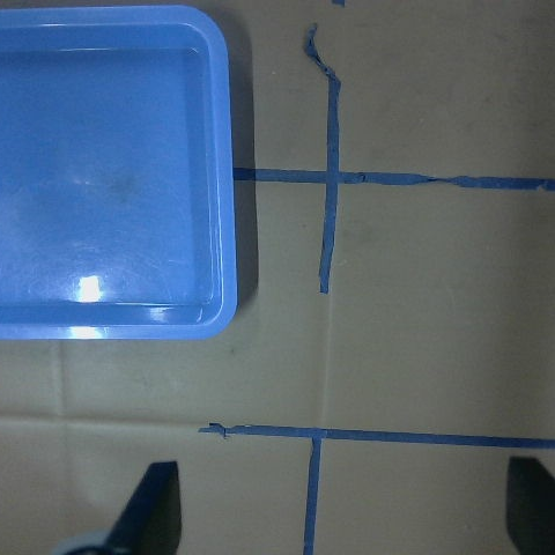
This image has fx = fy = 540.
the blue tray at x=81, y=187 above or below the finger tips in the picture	above
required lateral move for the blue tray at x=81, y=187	left
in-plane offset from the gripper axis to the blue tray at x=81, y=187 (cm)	left 20.3; up 10.1
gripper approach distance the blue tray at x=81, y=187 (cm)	31.9
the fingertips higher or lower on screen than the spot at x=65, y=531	higher
